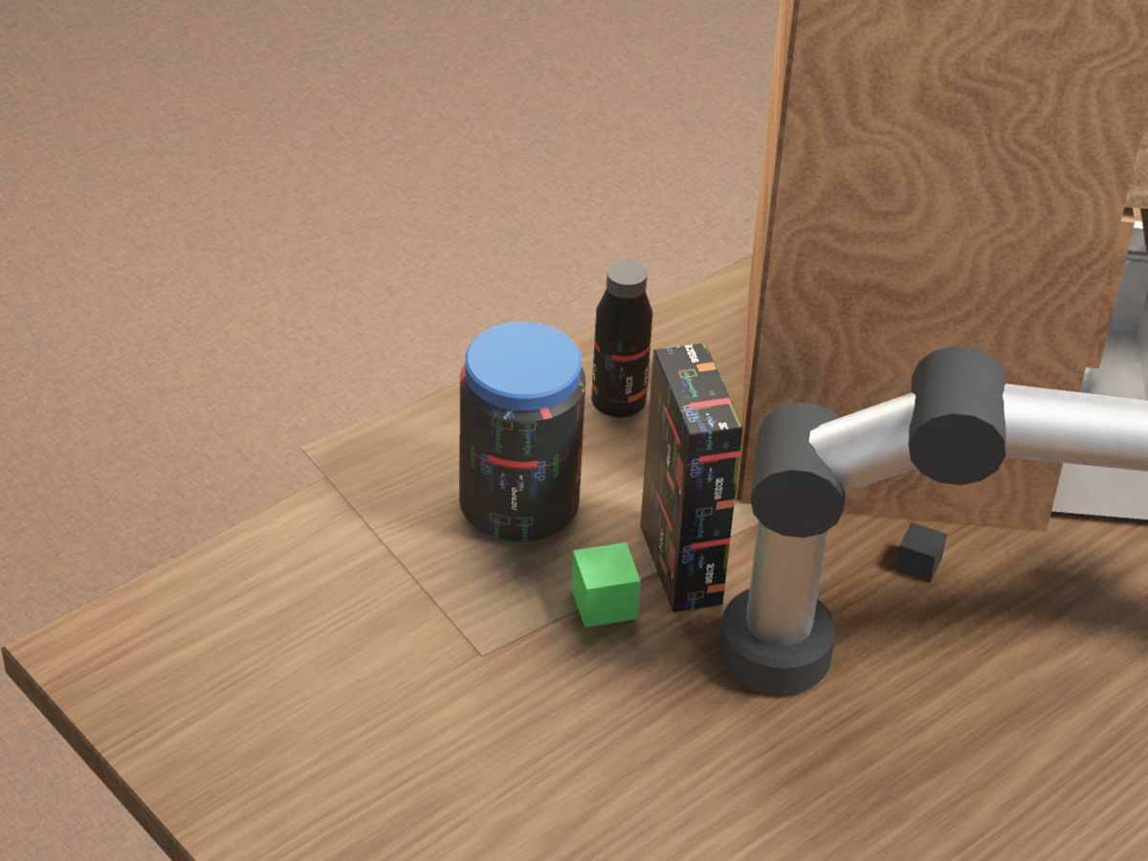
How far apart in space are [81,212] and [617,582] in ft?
6.190

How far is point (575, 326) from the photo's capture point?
3195 mm

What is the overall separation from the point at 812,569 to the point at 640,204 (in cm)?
188.0

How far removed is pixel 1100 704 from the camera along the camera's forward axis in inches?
64.06

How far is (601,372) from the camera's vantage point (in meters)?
1.801

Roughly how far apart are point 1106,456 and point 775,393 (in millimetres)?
262

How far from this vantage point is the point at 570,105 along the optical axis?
11.725 feet

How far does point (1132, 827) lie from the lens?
1.550 metres

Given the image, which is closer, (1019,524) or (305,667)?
(305,667)

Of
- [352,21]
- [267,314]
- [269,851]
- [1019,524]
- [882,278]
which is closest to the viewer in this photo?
[269,851]

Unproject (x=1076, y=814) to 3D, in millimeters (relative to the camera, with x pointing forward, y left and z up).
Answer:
(1556, -327, -250)

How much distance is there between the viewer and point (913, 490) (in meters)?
1.734

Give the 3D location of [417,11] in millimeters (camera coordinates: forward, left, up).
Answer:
(3749, 245, 658)

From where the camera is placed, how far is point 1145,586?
1.711 m

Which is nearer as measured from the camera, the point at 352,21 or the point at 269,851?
the point at 269,851

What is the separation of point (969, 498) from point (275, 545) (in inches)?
19.75

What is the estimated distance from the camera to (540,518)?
5.581 feet

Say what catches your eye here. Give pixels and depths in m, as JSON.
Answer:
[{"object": "box", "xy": [690, 475], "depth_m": 1.585}, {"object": "jar", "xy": [520, 431], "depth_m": 1.641}]
